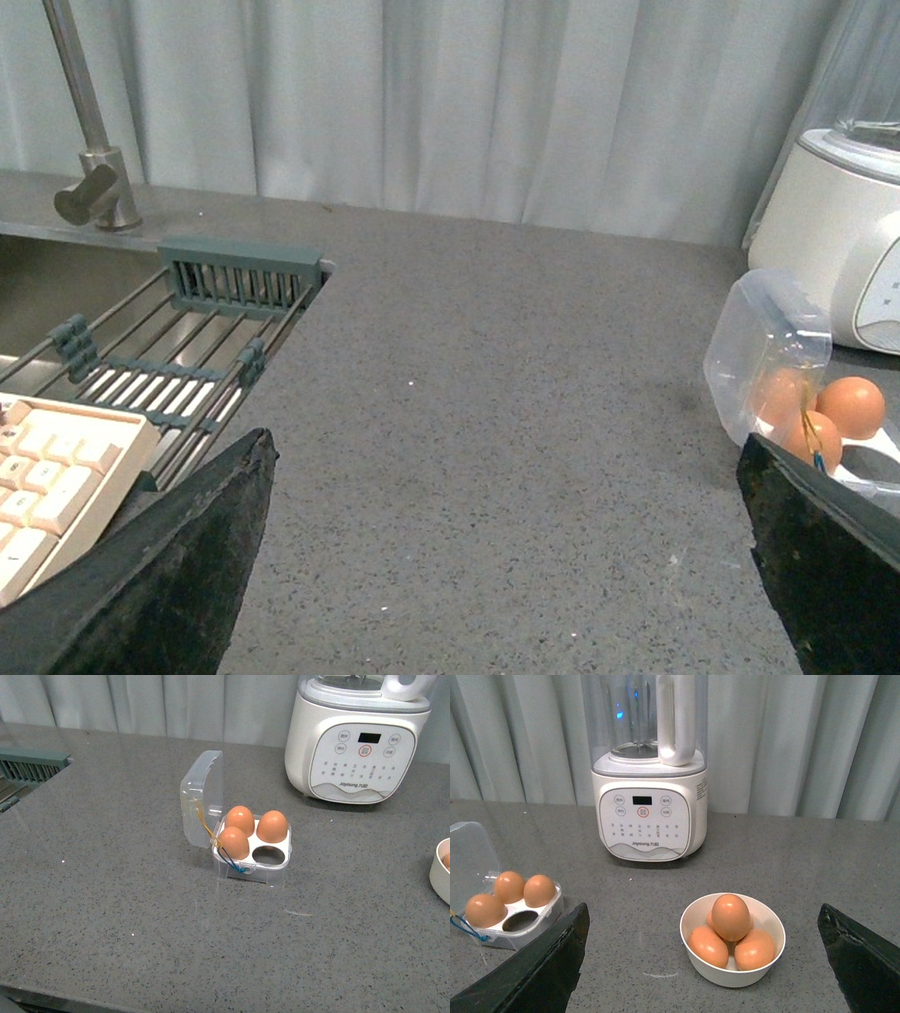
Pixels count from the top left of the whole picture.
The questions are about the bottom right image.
Find the depth of the egg near (730, 916). I need it in mm. Answer in JSON.
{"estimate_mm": 301}
Tell me how far into the scene point (525, 835) sits, measured from the camera. I need it in mm. Answer in JSON.
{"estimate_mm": 631}
Tell me the distance from the viewpoint to point (633, 820). I need it in mm. Answer in JSON.
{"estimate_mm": 448}
Give me the depth of point (886, 880). I need it in mm. Answer in JSON.
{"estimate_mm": 470}
